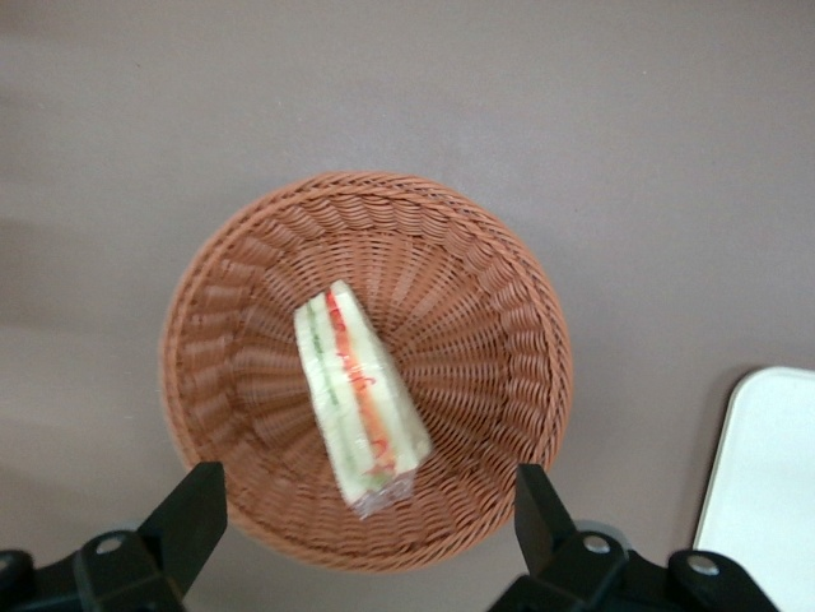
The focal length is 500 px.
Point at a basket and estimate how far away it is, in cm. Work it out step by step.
Pixel: (460, 300)
Edges: (162, 372), (571, 372)
Span in the image = 571 − 162 = 409 px
Actual span ≈ 28.9 cm
Depth = focal length × actual span ÷ span in the image = 500 × 28.9 ÷ 409 = 35.3 cm
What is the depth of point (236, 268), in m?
0.357
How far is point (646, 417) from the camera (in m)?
0.408
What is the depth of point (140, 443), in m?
0.415
